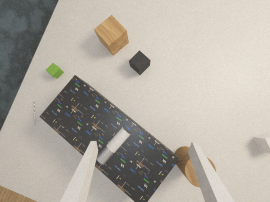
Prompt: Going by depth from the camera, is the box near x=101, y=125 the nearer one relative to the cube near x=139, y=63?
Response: yes

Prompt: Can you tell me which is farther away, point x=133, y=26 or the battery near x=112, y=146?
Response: point x=133, y=26

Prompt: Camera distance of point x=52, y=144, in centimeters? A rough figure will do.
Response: 32

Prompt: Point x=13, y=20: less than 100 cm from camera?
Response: yes

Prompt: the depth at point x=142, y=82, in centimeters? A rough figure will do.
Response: 33

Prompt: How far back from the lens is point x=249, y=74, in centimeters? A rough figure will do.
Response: 32

